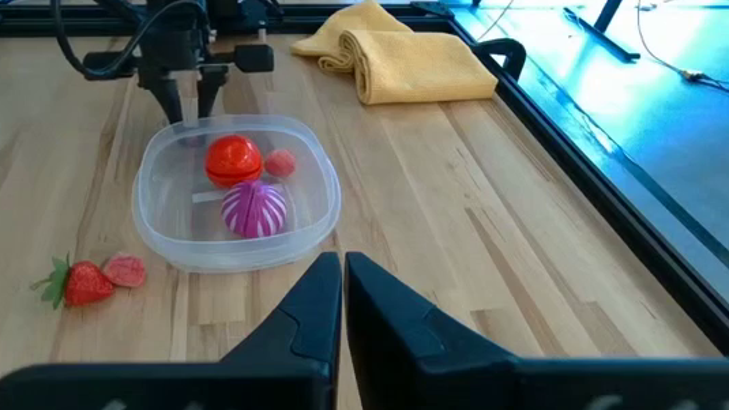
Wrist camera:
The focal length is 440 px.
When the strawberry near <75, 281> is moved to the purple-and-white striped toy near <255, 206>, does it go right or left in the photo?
Right
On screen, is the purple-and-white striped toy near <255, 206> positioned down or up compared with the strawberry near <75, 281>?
Up
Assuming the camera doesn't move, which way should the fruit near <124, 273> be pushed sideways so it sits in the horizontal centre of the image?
Right
